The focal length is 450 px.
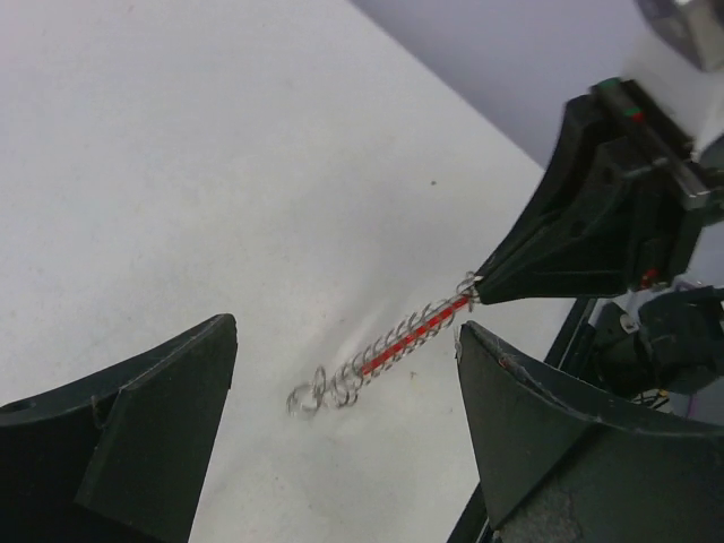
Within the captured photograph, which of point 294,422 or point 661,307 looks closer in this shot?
point 294,422

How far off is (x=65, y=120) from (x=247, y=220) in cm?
19.7

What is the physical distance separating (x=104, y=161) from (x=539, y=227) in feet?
1.292

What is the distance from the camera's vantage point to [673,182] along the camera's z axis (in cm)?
17.6

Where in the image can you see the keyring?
(417, 335)

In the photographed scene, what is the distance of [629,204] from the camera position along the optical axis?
0.188 metres

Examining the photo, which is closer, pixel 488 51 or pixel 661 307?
pixel 661 307

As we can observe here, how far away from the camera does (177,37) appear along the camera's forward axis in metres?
0.528

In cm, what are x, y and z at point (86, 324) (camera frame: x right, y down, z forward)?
(-21.5, 3.7, 34.7)

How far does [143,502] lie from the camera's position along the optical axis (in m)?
0.088

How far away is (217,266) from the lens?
16.13 inches

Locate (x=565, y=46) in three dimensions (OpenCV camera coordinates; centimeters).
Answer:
(28.6, -31.9, 61.2)

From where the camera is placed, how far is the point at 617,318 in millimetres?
557

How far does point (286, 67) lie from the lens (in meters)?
0.572

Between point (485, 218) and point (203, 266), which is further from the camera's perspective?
point (485, 218)

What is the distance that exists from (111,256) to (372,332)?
24.3 centimetres

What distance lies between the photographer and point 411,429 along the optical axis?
402mm
